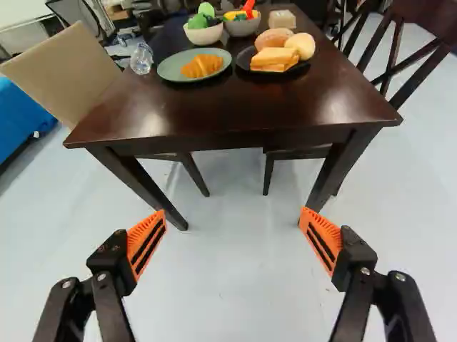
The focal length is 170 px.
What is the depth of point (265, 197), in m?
1.058
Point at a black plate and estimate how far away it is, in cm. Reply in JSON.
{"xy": [245, 56], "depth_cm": 59.3}
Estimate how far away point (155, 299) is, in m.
0.812
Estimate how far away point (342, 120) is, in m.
0.364
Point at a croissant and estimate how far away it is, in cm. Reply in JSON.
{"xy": [203, 64], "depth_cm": 52.2}
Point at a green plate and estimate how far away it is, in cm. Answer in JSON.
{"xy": [168, 69], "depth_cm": 58.7}
